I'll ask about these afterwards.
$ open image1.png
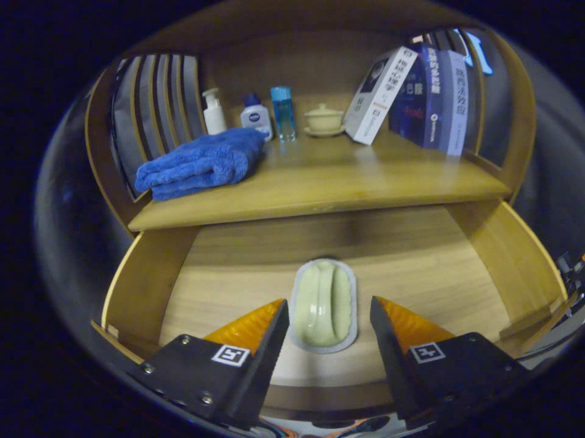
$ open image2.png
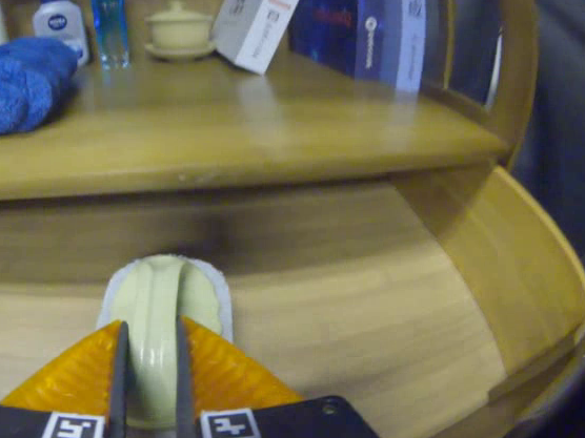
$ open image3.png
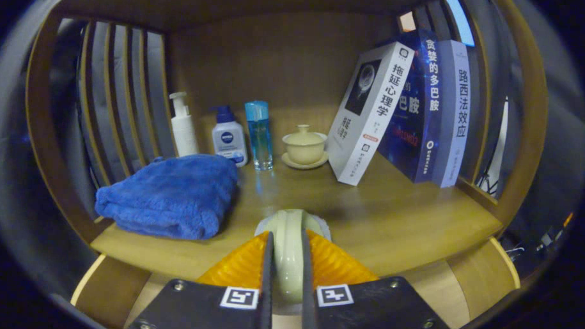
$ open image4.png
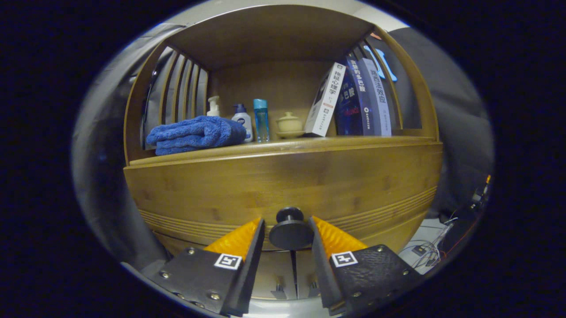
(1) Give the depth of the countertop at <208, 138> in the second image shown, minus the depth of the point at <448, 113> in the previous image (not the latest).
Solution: -1.8 inches
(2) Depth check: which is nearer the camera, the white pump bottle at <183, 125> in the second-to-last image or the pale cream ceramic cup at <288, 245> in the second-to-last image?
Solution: the pale cream ceramic cup
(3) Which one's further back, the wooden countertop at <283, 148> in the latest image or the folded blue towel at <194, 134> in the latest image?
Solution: the folded blue towel
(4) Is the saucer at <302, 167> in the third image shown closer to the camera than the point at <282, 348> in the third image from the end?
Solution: no
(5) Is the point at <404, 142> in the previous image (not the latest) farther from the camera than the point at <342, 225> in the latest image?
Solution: yes
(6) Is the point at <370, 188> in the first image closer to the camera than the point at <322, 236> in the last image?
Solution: no
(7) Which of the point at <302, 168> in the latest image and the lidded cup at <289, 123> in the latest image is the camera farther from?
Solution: the lidded cup at <289, 123> in the latest image
